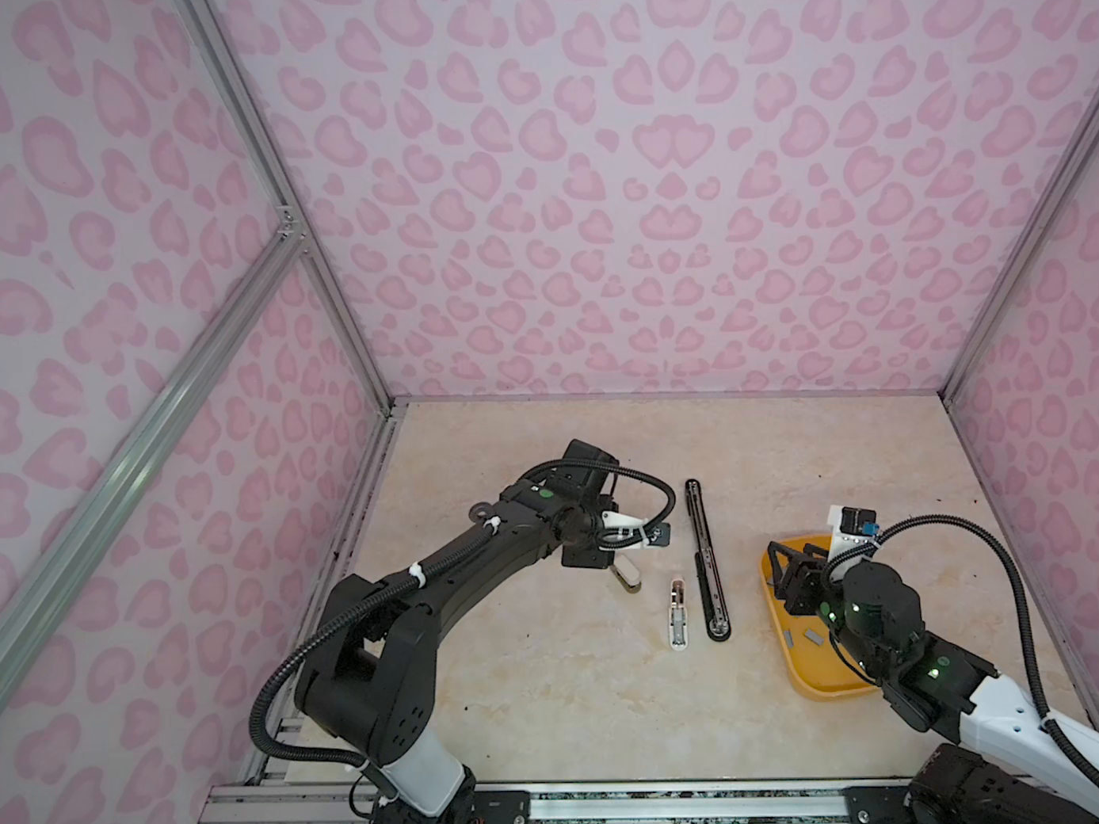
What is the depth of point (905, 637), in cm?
58.7
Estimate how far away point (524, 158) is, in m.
0.907
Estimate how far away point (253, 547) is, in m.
0.870
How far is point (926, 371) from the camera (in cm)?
123.3
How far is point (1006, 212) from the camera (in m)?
0.973
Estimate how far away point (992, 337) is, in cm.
112.8
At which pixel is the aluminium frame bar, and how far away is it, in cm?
(283, 240), 91.1 cm
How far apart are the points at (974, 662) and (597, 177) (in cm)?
82.6
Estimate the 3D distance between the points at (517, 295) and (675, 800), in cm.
85.1
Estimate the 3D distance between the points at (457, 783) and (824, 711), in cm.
49.9
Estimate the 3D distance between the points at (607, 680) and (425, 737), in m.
0.354
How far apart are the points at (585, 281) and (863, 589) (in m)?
0.722
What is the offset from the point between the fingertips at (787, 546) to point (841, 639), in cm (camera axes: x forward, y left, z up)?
-14.2, -2.5, -8.0
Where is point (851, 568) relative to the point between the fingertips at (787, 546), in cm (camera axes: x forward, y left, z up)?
-17.9, -2.2, 0.7
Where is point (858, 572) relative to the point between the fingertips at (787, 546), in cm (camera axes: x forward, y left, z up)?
-18.5, -2.7, 0.4
